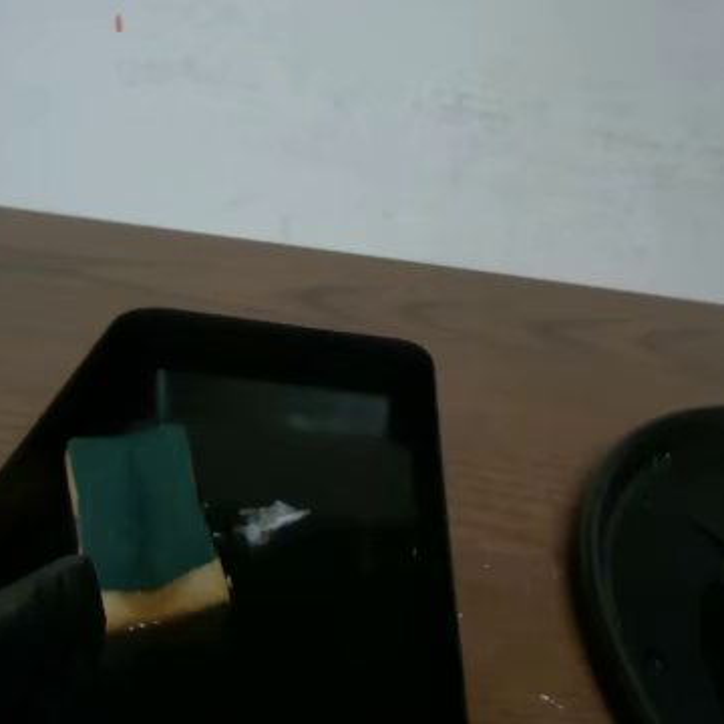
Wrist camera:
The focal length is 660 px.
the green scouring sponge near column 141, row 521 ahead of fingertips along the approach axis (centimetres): 14
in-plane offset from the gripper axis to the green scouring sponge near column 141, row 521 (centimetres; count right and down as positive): -11, 11
